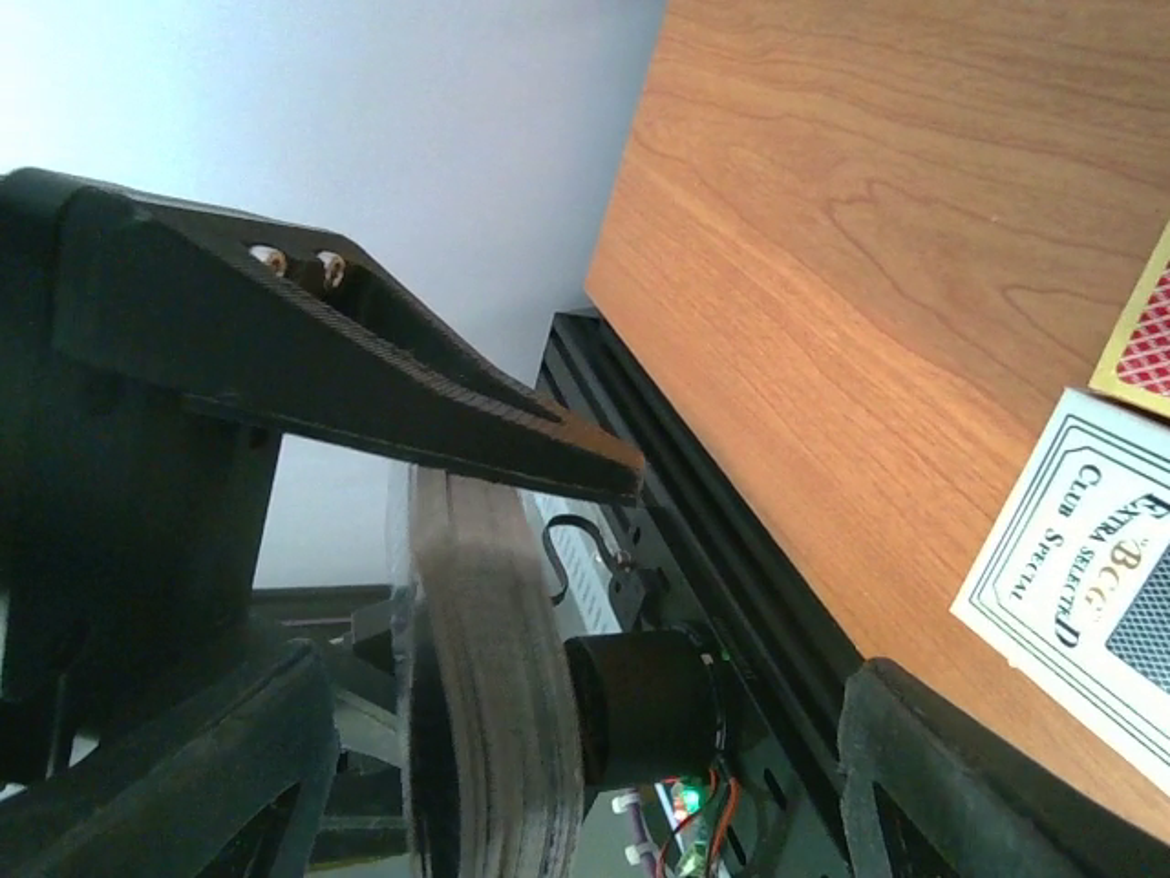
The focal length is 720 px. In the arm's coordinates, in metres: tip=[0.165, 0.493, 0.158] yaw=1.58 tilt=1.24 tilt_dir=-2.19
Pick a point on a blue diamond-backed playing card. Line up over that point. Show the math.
Blue diamond-backed playing card: pixel (1066, 589)
Where the gripper would land: (1165, 644)
Gap right in the image ≈ -0.019 m
Gap up in the image ≈ 0.009 m
Image right, in the arm's axes = (cos(yaw), sin(yaw)) = (cos(1.58), sin(1.58)) = (-0.009, 1.000)
Image up, in the arm's axes = (-sin(yaw), cos(yaw)) = (-1.000, -0.009)
Move = gap right · image right + gap up · image up = -0.019 · (-0.009, 1.000) + 0.009 · (-1.000, -0.009) = (-0.009, -0.019) m
Goal = tip + move = (0.165, 0.493) + (-0.009, -0.019) = (0.156, 0.474) m
Length of the move = √((-0.009)² + (-0.019)²) = 0.021 m
Lined up to begin with (within 0.02 m)? 0.021 ≥ 0.02, so no
